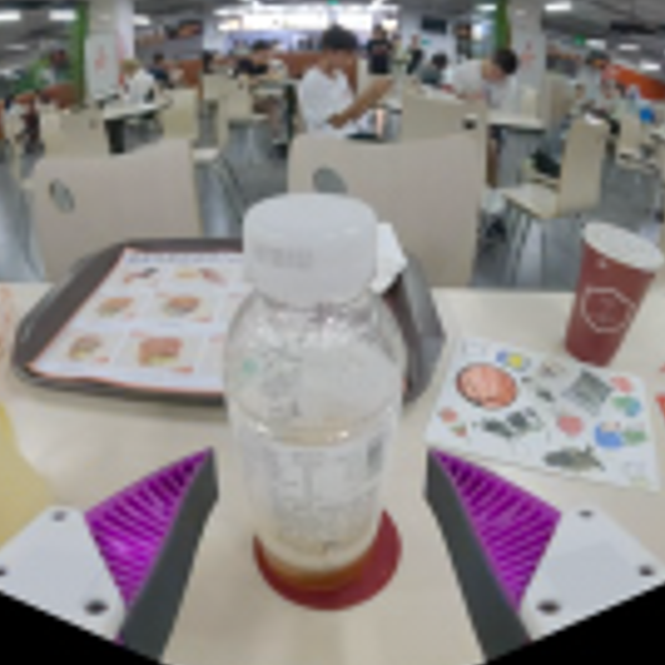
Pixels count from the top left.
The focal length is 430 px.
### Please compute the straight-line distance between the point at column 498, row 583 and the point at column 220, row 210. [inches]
The segment joining the point at column 498, row 583 and the point at column 220, row 210 has a length of 124.7 in.

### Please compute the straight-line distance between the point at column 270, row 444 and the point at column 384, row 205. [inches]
The segment joining the point at column 270, row 444 and the point at column 384, row 205 has a length of 25.3 in.

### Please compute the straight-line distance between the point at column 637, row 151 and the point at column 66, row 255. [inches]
The segment joining the point at column 637, row 151 and the point at column 66, row 255 has a length of 201.2 in.

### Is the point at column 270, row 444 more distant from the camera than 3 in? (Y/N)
Y

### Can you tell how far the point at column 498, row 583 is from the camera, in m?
The point at column 498, row 583 appears at a camera distance of 0.079 m.

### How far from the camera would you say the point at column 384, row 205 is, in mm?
The range from the camera to the point at column 384, row 205 is 721 mm.

